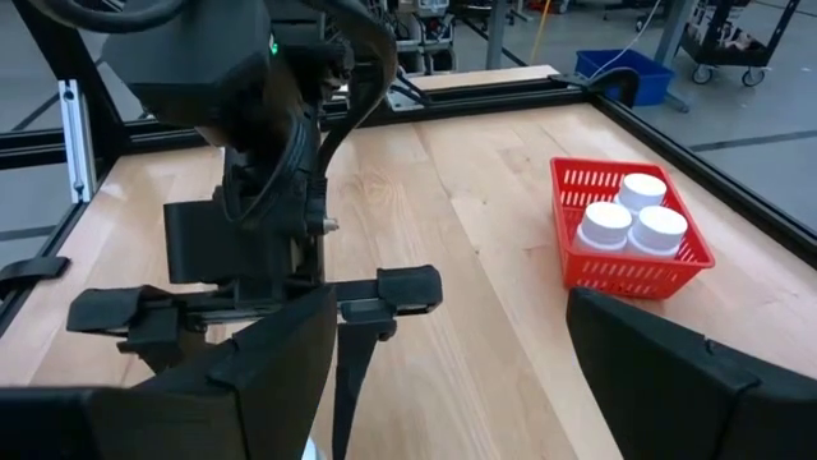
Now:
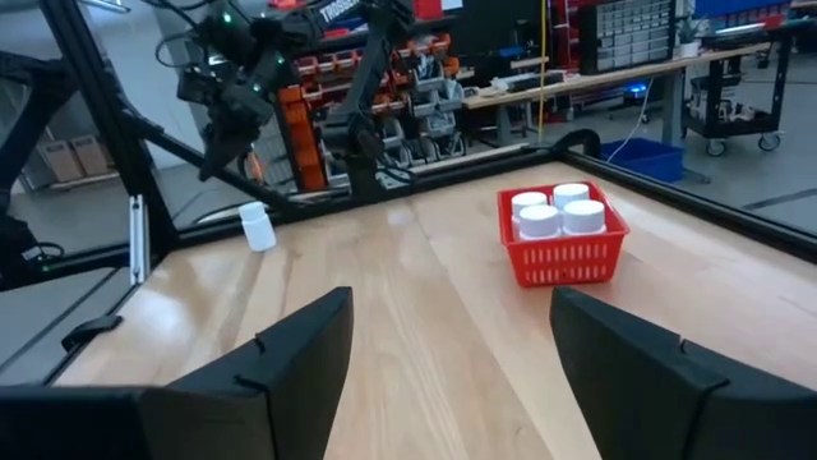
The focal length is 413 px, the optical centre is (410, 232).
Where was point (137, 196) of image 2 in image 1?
[69, 81]
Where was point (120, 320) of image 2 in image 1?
[67, 263]
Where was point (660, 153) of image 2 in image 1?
[650, 73]
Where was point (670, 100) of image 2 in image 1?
[678, 12]
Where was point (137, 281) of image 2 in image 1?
[81, 199]
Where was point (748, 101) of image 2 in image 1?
[749, 28]
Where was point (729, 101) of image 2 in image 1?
[731, 24]
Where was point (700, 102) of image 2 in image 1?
[702, 19]
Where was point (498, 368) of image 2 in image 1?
[553, 414]
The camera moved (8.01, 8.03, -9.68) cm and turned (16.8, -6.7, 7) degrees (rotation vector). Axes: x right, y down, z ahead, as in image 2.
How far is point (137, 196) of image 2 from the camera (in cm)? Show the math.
In image 1: (69, 81)
Lens distortion: small
Without the rotation = (69, 81) rotated by (-16.8, 6.7, -7) degrees = (149, 249)
Shift in y = 249 - 196 = 53 px
Pixels from centre = 249 - 232 = 17 px
Depth = (focal length * move down - pixels from centre * move ahead) / shift = (413 * 8.03 - 17 * (-9.68)) / 53 = (3316.39 - (-164.56)) / 53 = 3480.95 / 53 = 65.7 cm
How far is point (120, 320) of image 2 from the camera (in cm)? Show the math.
In image 1: (67, 263)
Lens distortion: small
Without the rotation = (67, 263) rotated by (-16.8, 6.7, -7) degrees = (132, 423)
Shift in y = 423 - 320 = 103 px
Pixels from centre = 423 - 232 = 191 px
Depth = (focal length * move down - pixels from centre * move ahead) / shift = (413 * 8.03 - 191 * (-9.68)) / 103 = (3316.39 - (-1848.88)) / 103 = 5165.27 / 103 = 50.1 cm
